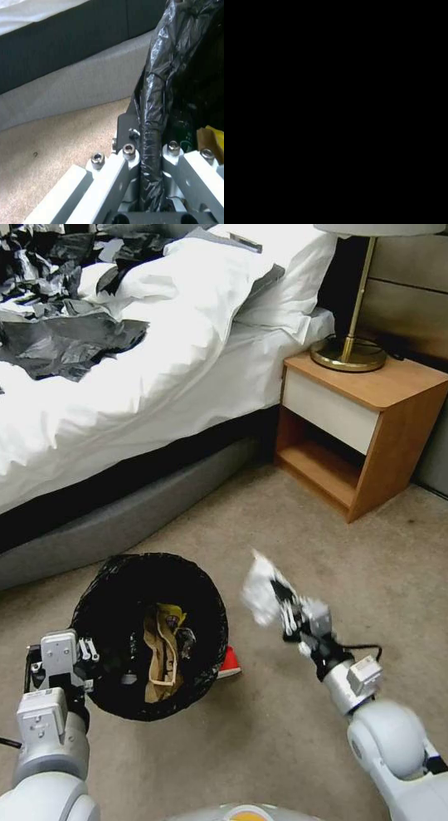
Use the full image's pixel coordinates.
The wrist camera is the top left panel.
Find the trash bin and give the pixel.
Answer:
(158, 93)

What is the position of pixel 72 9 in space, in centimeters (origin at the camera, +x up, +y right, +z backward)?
(20.4, -10.5, -40.7)

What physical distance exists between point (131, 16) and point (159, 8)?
10.5 cm

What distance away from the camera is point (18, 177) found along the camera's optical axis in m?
0.495

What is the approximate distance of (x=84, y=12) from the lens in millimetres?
425

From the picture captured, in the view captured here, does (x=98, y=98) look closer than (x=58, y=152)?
No

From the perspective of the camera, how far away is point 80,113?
618mm

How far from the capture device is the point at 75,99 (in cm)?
58.6

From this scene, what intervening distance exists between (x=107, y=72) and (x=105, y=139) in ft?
0.583

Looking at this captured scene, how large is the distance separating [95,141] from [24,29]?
0.318 meters

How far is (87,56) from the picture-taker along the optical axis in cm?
50.1

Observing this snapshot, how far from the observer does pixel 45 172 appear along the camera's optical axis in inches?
19.37

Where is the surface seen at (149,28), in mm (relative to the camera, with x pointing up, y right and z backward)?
(222, 135, -531)

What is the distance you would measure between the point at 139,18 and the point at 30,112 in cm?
47.2

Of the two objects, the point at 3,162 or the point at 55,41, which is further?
the point at 3,162

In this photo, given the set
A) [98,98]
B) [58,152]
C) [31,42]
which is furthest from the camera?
[98,98]

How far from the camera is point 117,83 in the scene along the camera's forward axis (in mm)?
574

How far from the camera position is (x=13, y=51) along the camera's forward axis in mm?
406
